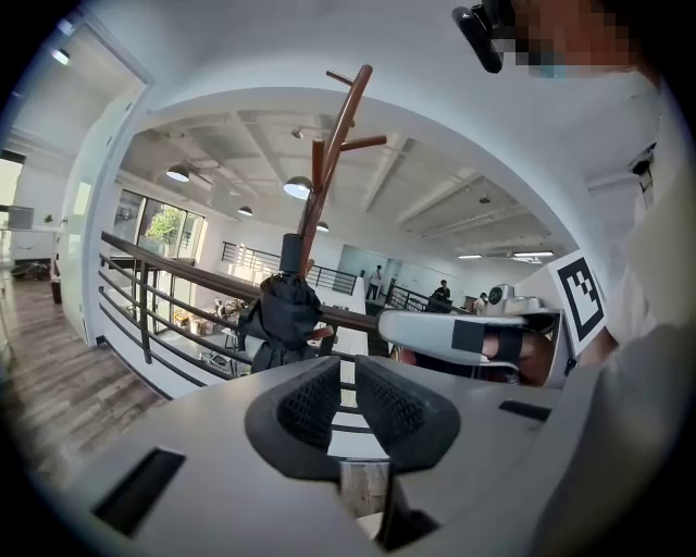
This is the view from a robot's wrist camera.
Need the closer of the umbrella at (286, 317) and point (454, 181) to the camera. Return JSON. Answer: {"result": "umbrella at (286, 317)"}
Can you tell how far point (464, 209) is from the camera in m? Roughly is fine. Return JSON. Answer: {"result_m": 3.6}
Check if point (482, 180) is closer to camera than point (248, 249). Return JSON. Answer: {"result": true}
